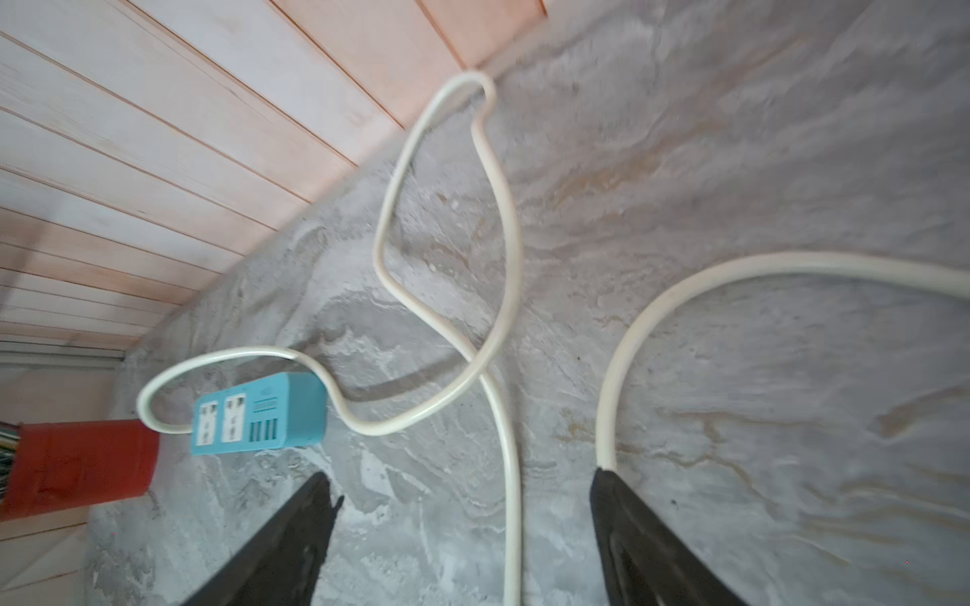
### How far should the end effector advance along its axis to be level with the blue power strip?
Options: 36.7 cm | 12.9 cm | 21.8 cm
12.9 cm

### Where's the blue power strip relative to the claw, left or right?
Options: left | right
left

